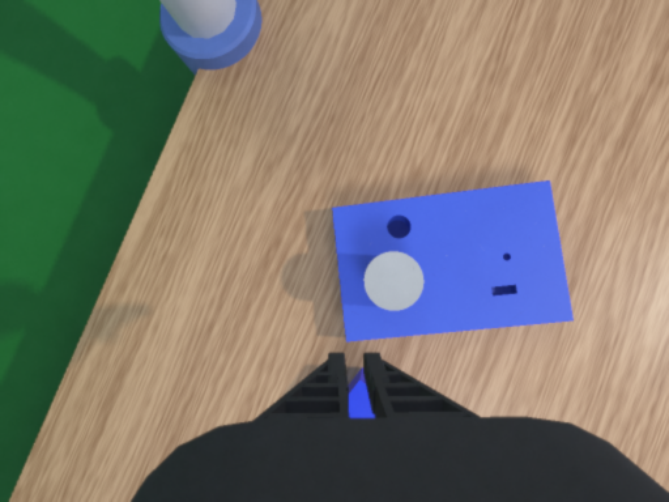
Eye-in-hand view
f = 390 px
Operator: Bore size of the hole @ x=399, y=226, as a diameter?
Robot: around 18 mm
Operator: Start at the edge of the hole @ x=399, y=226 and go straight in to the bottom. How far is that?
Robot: around 23 mm
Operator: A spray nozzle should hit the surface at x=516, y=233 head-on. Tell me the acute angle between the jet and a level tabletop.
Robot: around 90 deg
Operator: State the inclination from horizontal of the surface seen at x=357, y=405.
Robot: around 0 deg
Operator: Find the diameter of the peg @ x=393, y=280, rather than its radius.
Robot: around 39 mm
